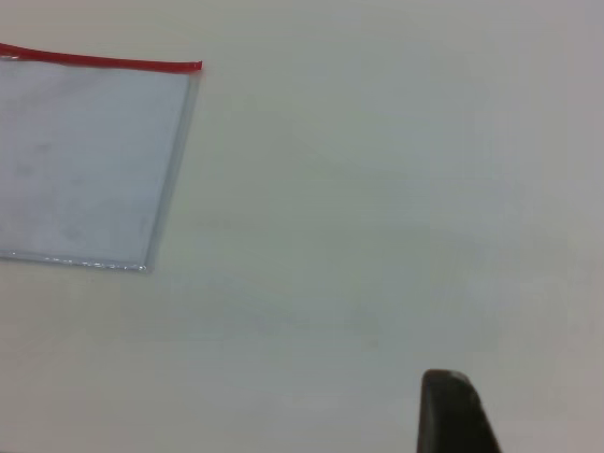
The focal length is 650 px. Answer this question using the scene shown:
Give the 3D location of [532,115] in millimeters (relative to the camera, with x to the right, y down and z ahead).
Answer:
(214, -103, 619)

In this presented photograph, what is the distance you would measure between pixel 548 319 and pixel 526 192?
11.8cm

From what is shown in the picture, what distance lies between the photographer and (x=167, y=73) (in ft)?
2.048

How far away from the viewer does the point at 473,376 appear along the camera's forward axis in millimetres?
489

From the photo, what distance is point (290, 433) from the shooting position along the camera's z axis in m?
0.468

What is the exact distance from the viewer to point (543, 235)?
0.552m

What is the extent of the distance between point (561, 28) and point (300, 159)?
1.034ft

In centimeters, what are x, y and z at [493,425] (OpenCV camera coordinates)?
(13.7, 14.2, 47.1)

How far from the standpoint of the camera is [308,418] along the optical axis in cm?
47.3

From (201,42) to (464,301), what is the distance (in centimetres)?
36.0

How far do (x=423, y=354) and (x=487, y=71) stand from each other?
0.989ft

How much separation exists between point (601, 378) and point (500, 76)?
300 mm

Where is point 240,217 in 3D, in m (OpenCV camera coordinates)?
(-0.053, -0.007, 0.555)

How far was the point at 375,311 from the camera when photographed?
516 millimetres

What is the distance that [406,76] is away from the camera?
0.641 meters

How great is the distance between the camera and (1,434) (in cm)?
46.2

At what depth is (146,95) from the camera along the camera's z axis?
609mm

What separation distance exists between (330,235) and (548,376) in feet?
0.650
